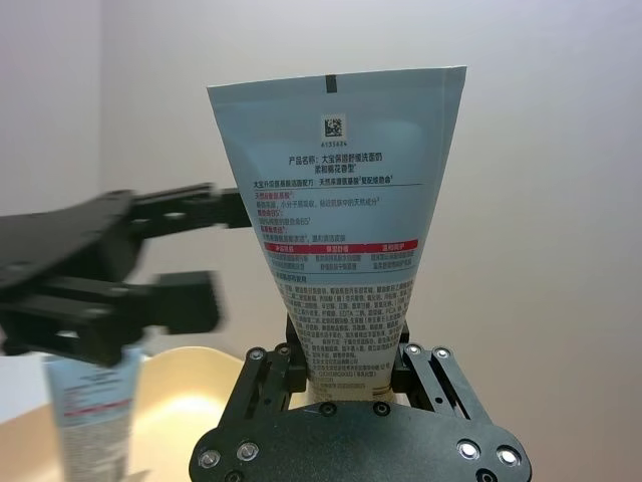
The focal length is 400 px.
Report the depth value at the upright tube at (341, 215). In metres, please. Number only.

0.105

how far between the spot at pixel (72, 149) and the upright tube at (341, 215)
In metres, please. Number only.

0.719

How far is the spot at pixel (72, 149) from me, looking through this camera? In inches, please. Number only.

26.1

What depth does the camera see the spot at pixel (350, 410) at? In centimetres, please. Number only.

12.0

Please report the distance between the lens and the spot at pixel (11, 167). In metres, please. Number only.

0.599

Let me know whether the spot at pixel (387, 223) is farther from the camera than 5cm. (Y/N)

Y.

